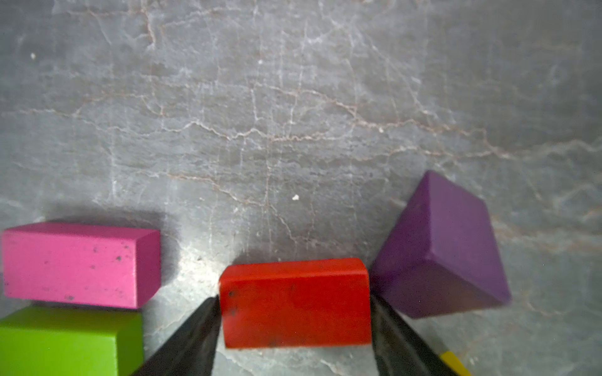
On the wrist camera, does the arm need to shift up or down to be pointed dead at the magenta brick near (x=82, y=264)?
Up.

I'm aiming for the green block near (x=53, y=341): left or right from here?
Left.

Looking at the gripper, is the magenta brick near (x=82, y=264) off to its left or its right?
Left.

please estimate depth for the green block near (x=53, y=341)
9.2 centimetres.

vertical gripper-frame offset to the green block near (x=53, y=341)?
Down by 1.0 centimetres.

